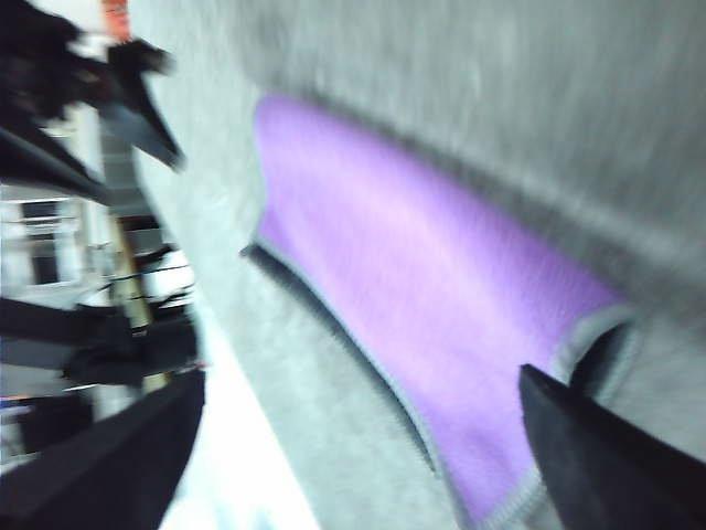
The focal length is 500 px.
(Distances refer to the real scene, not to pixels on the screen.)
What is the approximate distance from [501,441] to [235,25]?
34.2 cm

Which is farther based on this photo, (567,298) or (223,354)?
(223,354)

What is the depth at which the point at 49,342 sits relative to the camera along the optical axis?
1.634 feet

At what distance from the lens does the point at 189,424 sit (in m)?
0.11

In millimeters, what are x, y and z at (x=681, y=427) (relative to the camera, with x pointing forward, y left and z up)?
(135, -86, -44)

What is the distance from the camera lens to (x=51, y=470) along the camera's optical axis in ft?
0.25

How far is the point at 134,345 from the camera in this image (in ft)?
1.93

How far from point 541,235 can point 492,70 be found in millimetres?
60

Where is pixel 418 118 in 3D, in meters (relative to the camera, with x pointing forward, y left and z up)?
(0.210, -0.024, 0.061)

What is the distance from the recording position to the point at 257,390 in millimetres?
445

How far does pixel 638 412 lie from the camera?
0.476 feet

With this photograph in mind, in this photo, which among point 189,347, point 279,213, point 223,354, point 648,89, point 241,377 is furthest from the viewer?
point 189,347

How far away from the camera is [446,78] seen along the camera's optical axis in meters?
0.19

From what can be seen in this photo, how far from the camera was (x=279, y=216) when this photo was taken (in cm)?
32.3

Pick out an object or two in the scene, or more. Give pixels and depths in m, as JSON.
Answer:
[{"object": "cloth", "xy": [430, 287], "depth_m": 0.206}]

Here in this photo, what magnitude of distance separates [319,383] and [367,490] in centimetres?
7.3

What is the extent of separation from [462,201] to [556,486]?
99mm

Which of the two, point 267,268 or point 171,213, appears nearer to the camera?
point 267,268
